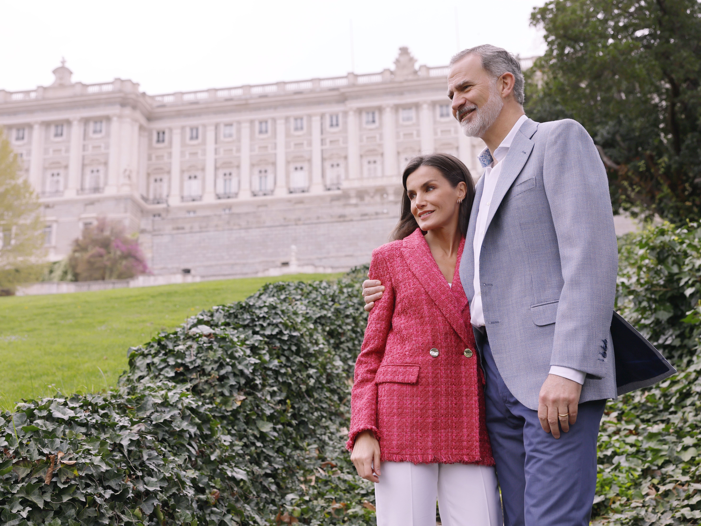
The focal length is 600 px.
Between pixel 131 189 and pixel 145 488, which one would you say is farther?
pixel 131 189

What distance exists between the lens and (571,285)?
176cm

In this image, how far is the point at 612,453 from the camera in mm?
4349

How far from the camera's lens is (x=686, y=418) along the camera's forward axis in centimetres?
424

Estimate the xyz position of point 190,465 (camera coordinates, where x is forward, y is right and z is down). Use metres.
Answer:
(2.73, -0.74, 0.93)

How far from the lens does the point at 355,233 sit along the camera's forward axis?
32.5 metres

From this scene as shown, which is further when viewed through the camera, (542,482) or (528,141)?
(528,141)

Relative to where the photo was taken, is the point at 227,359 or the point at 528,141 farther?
the point at 227,359

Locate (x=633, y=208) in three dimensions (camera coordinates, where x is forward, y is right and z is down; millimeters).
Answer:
(18156, 8469, -1630)

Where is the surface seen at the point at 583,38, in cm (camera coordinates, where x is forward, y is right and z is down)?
(1354, 522, -503)

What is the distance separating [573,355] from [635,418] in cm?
368

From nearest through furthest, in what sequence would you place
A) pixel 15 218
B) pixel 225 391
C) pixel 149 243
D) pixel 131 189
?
pixel 225 391, pixel 15 218, pixel 149 243, pixel 131 189

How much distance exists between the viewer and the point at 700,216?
1510 cm

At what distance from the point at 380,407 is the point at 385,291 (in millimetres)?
418

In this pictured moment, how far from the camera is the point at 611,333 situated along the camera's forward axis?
1.89 meters

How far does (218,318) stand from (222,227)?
30.7m

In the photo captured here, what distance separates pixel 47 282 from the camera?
2510 centimetres

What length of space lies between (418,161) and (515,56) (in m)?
0.50

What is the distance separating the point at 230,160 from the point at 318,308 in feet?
159

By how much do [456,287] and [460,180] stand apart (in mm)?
443

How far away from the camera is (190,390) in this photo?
125 inches

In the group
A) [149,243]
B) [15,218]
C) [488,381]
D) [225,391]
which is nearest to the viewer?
[488,381]

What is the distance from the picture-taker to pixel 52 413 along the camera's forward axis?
2228 millimetres
